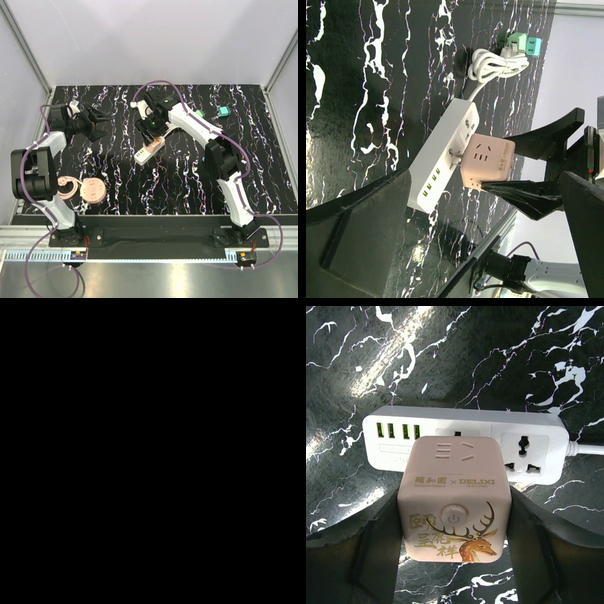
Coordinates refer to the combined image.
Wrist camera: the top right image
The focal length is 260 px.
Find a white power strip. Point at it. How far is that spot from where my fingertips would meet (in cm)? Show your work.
Where the fingertips would meet: pixel (484, 175), depth ≈ 14.9 cm
White power strip: pixel (444, 146), depth ≈ 32.3 cm
Ahead = object depth - fingertip depth = 32.3 - 14.9 = 17.4 cm
Right of the fingertips ≈ -5.3 cm
Down from the fingertips ≈ -1.4 cm
Total distance = √(ahead² + right² + down²) = √(17.4² + (-5.3)² + (-1.4)²) = 18.2 cm
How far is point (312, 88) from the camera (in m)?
0.184
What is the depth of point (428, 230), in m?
0.394
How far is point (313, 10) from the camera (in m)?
0.173
